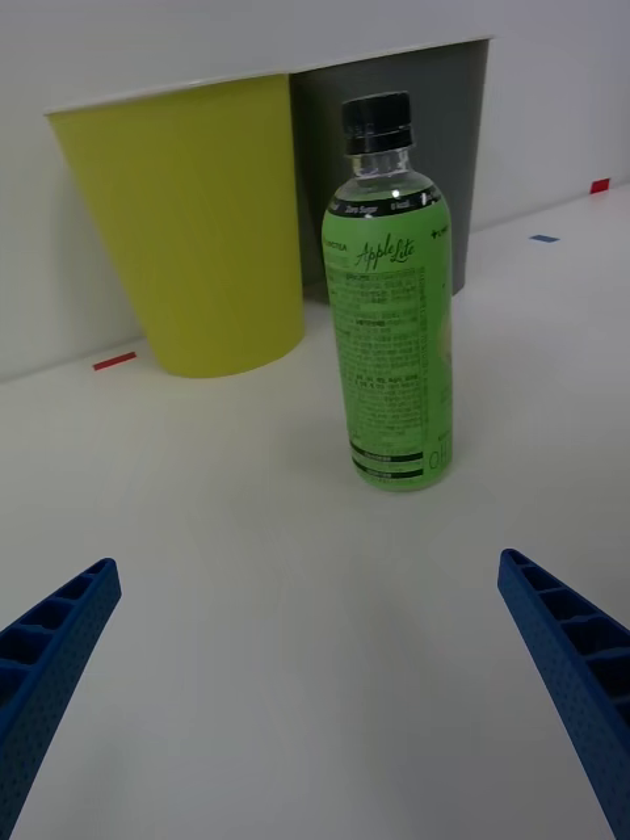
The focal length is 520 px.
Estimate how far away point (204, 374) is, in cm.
48.1
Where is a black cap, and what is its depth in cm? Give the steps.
Location: (379, 121)
Endpoints: (344, 128), (409, 118)
Apparent size = sqrt((409 - 344)^2 + (128 - 118)^2) = 66 px
Physical size ≈ 2.9 cm
Distance from the camera = focal length * physical size / apparent size = 520 * 2.9 / 66 = 22.8 cm
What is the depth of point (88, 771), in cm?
20.7
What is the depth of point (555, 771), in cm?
18.2
